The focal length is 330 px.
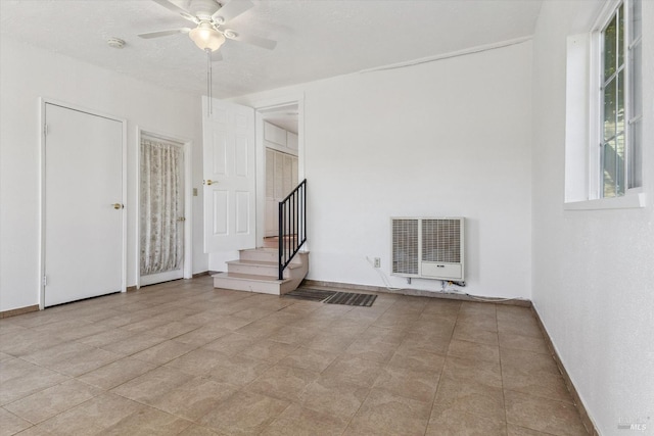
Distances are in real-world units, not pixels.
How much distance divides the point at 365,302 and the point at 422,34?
2.75m

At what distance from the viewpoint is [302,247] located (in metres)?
4.36

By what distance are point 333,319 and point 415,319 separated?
733 millimetres

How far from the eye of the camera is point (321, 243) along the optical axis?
4270mm

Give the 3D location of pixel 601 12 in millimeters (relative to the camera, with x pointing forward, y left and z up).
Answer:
(1573, -1324, 991)

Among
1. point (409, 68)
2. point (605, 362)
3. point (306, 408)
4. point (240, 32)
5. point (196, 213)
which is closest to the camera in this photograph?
point (605, 362)

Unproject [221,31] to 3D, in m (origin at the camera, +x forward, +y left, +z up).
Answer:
(2.95, 0.96, 1.69)

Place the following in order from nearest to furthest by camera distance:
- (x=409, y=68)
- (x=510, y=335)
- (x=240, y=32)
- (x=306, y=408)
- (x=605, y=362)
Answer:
(x=605, y=362), (x=306, y=408), (x=510, y=335), (x=240, y=32), (x=409, y=68)

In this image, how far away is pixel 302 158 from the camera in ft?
14.4

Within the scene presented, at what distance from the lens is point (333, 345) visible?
7.71ft

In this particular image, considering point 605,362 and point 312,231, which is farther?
point 312,231

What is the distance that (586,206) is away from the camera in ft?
4.92

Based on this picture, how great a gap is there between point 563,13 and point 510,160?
157cm

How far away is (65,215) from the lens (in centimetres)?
351

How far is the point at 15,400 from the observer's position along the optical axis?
5.43 feet

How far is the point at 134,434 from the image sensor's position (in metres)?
1.39

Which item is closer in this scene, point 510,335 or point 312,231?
point 510,335

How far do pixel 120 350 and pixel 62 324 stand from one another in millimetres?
1053

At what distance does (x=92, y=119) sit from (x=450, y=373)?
14.3 feet

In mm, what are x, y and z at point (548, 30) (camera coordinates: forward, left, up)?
(2447, -1661, 1412)

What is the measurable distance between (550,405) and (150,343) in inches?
99.3

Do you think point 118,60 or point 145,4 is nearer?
point 145,4

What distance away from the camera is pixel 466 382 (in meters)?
1.82
